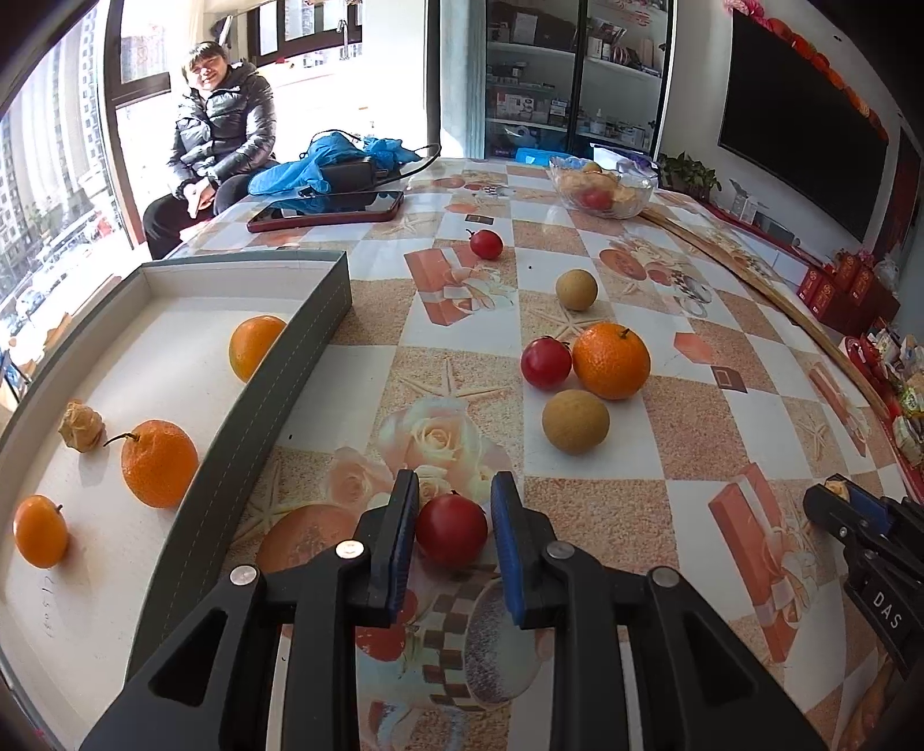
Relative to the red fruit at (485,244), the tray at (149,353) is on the left in the image.
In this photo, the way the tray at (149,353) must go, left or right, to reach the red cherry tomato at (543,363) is right.
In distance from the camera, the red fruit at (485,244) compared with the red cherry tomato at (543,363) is farther.
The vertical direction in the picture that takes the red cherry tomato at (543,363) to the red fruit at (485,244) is up.
